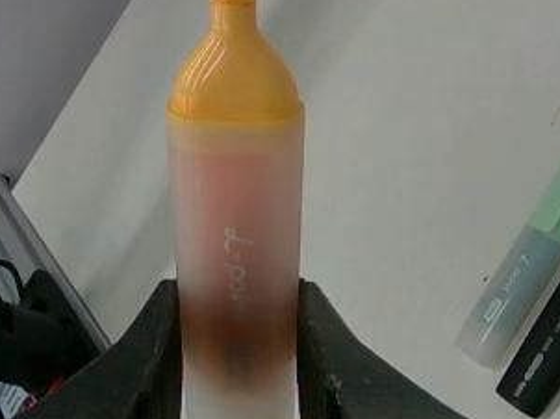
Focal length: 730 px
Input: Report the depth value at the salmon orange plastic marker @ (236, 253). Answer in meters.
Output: 0.127 m
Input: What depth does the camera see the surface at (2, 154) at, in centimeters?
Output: 83.0 cm
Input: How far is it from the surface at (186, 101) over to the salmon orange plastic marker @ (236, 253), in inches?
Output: 1.1 in
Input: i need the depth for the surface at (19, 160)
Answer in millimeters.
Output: 845 mm
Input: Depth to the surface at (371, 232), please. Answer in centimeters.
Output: 45.1 cm
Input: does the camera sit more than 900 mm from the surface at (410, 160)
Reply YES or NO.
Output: NO
